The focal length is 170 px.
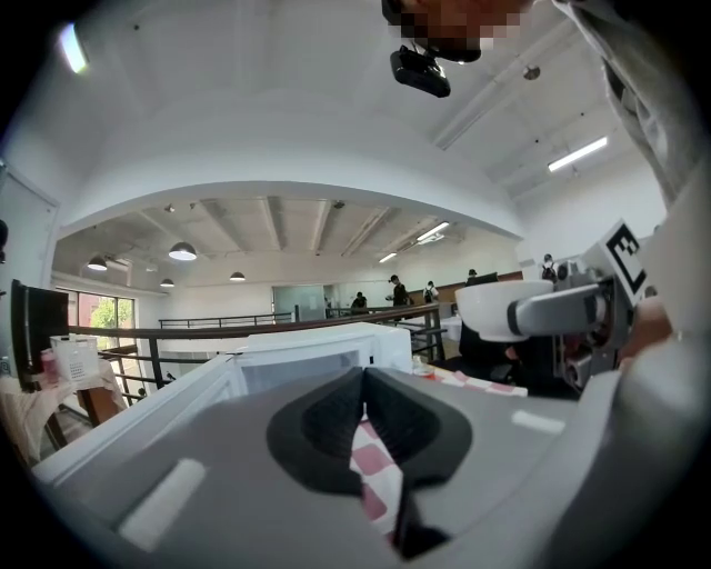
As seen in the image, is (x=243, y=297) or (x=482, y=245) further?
(x=243, y=297)

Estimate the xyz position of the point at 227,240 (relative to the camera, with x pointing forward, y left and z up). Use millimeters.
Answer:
(4515, 4223, 1401)

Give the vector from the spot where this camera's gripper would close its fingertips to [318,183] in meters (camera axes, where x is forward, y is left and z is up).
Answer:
(1.241, 0.366, 0.952)

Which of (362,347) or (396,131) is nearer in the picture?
(362,347)

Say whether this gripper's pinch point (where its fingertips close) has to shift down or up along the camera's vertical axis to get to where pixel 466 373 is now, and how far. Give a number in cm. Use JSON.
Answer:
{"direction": "down", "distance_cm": 60.1}

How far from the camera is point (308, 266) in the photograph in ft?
19.139

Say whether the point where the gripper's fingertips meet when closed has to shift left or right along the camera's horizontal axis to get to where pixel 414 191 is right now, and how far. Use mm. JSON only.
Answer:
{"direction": "right", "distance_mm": 653}

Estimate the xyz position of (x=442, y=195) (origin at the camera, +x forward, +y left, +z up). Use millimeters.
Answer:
(1945, -1126, 1188)

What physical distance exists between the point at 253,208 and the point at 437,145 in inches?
168.71

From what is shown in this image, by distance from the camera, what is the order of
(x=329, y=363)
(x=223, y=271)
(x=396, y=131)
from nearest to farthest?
(x=329, y=363) → (x=396, y=131) → (x=223, y=271)

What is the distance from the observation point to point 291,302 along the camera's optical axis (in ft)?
18.287

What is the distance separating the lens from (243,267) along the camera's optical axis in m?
5.128

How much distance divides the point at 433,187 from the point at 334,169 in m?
1.311

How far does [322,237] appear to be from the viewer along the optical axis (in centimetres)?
554.8

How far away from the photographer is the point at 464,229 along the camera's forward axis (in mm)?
4814

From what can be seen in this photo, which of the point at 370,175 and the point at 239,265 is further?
the point at 239,265

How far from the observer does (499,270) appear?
3773 mm

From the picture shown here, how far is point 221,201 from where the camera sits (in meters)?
3.090

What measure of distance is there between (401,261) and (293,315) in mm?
4544

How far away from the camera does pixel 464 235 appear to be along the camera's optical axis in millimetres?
4837

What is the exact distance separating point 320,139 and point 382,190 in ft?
2.903

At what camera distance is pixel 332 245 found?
19.407ft

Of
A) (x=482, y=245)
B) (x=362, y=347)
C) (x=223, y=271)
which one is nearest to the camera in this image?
(x=362, y=347)

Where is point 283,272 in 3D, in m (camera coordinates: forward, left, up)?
(5.562, 2.597, 0.390)

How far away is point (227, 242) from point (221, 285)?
1.446m

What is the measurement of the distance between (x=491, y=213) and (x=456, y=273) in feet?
9.166

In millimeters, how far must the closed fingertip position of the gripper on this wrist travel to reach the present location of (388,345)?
316
